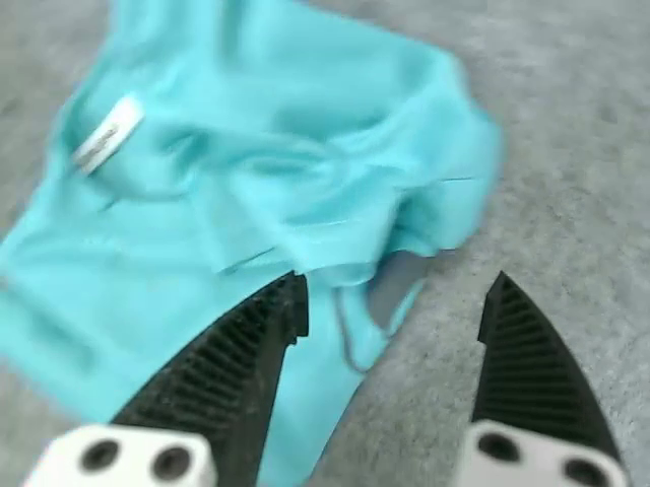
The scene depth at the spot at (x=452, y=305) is 0.25 m.
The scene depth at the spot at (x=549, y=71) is 0.23 m.
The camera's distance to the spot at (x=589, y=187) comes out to 0.24 m.
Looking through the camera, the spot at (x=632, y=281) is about 0.26 m away.
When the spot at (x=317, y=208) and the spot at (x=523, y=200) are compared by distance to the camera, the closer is the spot at (x=317, y=208).
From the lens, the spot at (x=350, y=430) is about 0.25 m away.
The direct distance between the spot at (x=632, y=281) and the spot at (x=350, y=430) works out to 0.18 m.
